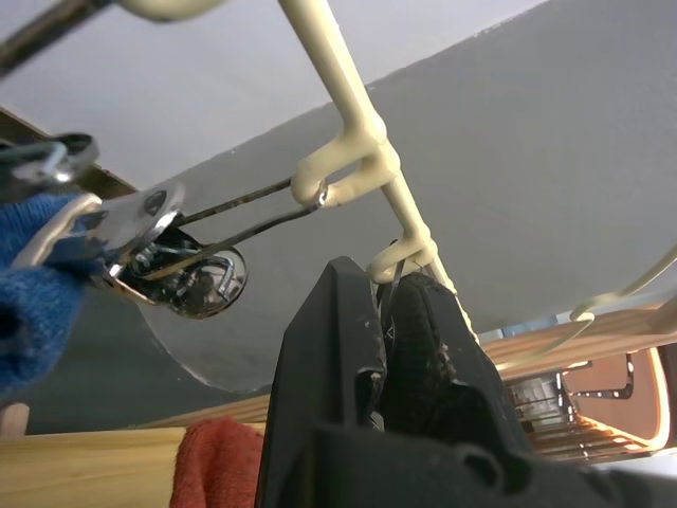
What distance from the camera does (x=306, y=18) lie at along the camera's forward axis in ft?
0.22

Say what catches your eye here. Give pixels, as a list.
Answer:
- blue sock [32, 285]

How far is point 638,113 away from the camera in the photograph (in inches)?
22.94

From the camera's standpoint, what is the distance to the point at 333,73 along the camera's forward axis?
74 mm

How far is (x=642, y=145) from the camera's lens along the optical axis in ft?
1.88

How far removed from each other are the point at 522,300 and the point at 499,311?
0.04 meters

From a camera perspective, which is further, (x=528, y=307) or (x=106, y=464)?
(x=528, y=307)

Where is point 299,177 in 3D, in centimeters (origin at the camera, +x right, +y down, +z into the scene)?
(-0.9, -1.7, 8.9)

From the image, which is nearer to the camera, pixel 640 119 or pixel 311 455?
pixel 311 455

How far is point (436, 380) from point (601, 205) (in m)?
0.63

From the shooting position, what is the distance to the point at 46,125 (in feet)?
2.80

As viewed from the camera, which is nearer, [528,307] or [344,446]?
[344,446]

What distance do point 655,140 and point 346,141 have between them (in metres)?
0.66

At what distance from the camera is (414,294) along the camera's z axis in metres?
0.08

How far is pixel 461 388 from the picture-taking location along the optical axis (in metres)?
0.06

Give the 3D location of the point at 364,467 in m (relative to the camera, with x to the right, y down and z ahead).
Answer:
(0.003, 0.024, 0.047)

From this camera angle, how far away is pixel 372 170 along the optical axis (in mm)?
91
